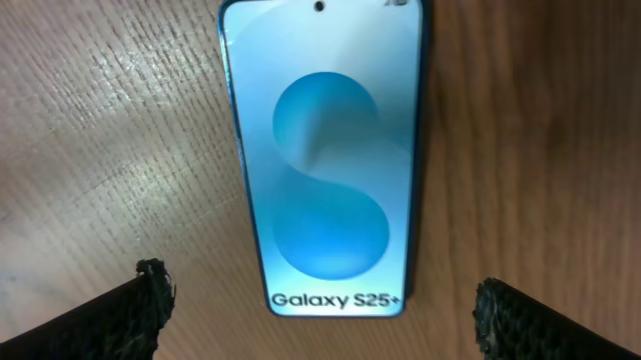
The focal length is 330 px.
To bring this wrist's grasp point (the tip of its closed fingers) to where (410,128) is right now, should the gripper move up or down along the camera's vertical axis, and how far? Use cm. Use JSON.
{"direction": "up", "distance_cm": 5.5}

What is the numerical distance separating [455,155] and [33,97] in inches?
7.39

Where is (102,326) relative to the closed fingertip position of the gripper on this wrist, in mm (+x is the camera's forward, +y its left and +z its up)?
(-23, 48, 1)

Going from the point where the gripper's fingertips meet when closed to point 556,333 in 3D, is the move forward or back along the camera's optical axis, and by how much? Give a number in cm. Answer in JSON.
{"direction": "back", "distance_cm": 2.9}

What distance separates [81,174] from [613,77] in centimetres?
23.8

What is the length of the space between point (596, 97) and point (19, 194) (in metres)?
0.271

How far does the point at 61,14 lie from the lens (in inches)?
4.97

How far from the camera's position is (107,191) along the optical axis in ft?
0.525

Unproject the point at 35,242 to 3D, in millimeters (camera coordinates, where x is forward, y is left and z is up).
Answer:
(176, 157, -34)

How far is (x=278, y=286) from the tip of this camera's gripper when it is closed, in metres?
0.083

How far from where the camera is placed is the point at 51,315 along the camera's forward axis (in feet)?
0.655

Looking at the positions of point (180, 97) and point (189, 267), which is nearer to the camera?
point (180, 97)

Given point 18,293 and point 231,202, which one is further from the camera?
point 18,293

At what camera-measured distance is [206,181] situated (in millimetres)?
156

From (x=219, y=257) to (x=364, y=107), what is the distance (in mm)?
111

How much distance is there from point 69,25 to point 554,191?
0.220 m

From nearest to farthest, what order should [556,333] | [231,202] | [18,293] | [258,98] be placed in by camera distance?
[556,333] → [258,98] → [231,202] → [18,293]

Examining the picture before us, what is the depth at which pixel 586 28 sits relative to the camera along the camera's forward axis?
121 millimetres

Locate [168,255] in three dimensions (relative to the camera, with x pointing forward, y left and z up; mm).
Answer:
(176, 84, -41)

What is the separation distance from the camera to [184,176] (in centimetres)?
15.5

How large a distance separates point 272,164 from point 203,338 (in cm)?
13.5

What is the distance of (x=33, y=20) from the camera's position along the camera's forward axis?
128 mm

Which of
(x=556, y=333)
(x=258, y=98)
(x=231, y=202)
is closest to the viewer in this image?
(x=556, y=333)

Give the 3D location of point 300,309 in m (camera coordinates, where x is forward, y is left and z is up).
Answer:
(0.179, 0.012, -0.071)

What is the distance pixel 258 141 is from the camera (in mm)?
137

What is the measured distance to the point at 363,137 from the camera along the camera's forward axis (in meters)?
0.136

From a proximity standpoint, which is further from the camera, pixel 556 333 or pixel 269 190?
pixel 269 190
